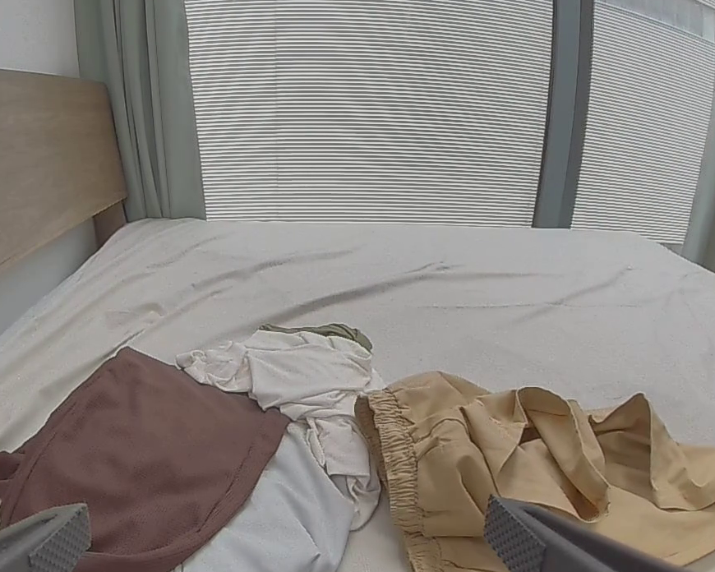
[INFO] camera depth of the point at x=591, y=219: 165 cm
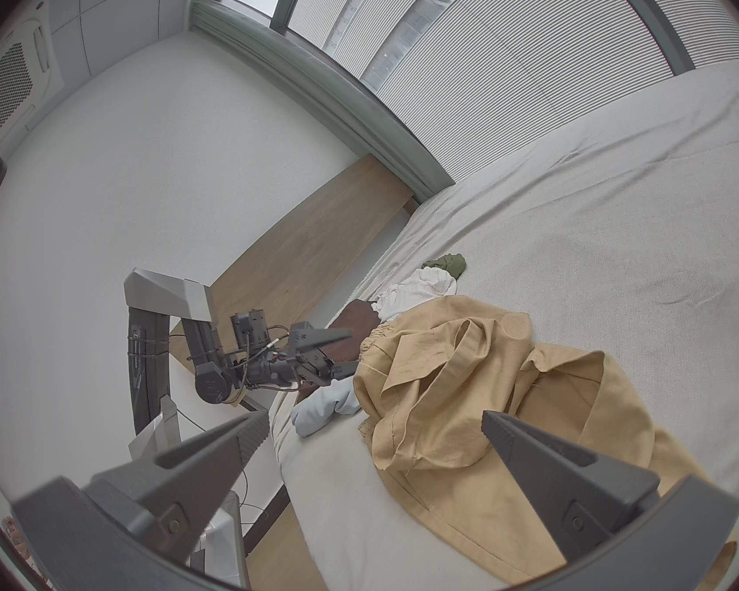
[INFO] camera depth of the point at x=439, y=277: 47 cm
